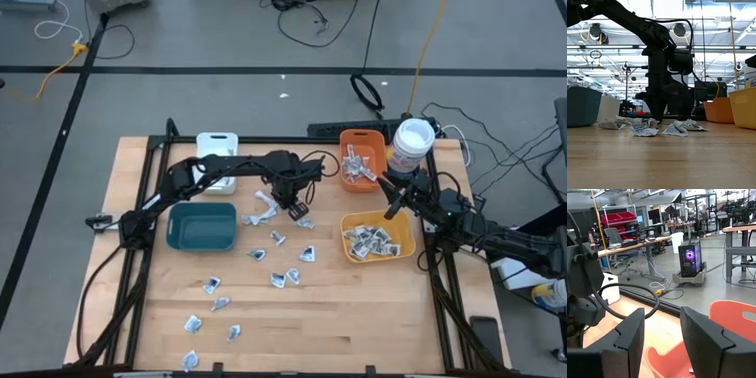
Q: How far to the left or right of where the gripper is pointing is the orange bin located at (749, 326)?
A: Right: 17.0 cm.
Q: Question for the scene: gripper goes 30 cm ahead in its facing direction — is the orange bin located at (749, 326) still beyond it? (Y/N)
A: N.
